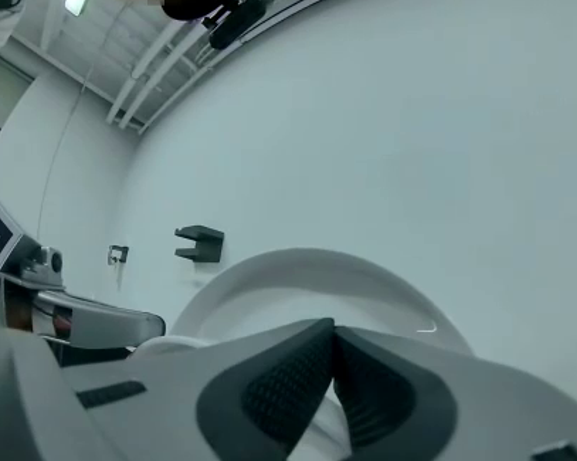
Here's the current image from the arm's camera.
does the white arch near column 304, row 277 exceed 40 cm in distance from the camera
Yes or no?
No.

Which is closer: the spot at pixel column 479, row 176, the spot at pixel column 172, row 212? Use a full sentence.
The nearer one is the spot at pixel column 479, row 176.

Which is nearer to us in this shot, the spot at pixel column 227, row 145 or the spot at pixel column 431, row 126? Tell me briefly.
The spot at pixel column 431, row 126.

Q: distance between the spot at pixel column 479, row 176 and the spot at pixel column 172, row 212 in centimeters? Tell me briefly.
Approximately 117.5 cm.

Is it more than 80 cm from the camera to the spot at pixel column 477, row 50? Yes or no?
No.

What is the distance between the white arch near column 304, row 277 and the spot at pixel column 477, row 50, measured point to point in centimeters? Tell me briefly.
Estimated: 74.5 cm.

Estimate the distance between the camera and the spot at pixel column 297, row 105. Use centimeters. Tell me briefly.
Approximately 68.3 cm.

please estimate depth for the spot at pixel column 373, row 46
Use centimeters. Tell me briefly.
Looks like 56.2 cm.

